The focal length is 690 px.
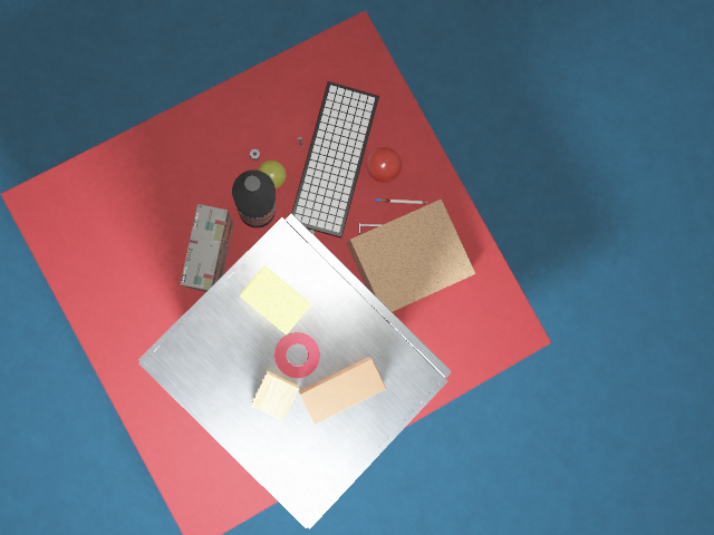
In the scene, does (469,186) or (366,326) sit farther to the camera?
(469,186)

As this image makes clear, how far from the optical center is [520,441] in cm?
244.2

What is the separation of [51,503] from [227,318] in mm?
1662

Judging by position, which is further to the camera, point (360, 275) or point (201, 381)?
point (360, 275)

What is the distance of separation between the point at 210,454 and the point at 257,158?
694mm

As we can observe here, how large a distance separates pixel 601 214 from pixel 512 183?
1.142ft

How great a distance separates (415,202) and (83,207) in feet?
2.560

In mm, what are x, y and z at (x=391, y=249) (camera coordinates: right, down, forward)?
(77, -42, 1565)

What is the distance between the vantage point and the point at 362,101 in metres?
1.658

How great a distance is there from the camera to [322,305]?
3.286 feet

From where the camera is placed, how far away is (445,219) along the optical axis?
1.585 meters

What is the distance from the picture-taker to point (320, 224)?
162.1cm

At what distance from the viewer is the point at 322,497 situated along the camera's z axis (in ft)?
3.216

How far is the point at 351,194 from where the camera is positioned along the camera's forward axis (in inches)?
64.49

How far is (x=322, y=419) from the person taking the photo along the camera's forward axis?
95.0 centimetres

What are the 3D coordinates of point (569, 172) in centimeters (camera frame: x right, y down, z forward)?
(77.3, -34.8, 254.2)

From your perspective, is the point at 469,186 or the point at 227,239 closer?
the point at 227,239
